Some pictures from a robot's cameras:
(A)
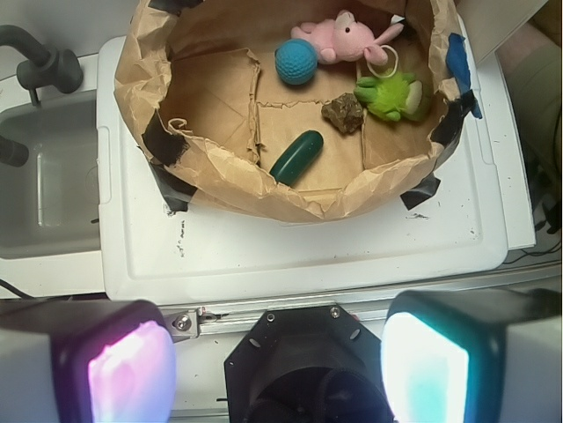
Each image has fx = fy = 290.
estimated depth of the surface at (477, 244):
27.5 centimeters
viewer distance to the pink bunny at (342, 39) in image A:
25.7 centimeters
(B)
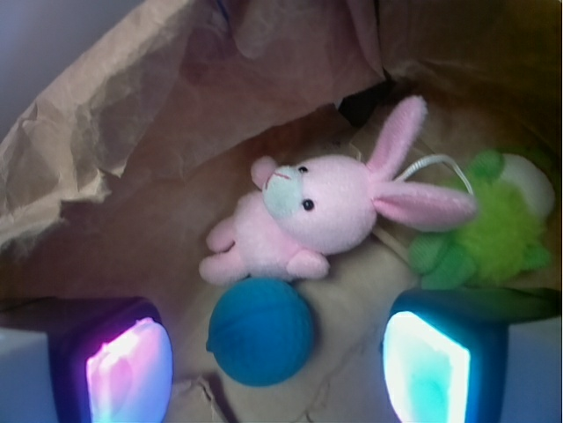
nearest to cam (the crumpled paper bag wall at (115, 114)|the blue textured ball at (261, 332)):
The crumpled paper bag wall
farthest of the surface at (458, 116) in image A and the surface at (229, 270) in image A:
The surface at (229, 270) in image A
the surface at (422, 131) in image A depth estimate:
28.4 centimeters
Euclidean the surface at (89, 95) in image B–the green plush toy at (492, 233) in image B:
13.0 centimeters
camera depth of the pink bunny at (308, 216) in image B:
10.0 centimeters
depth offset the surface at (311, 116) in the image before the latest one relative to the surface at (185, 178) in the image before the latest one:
10.5 centimeters
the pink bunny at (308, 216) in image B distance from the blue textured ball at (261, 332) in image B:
4.3 centimeters
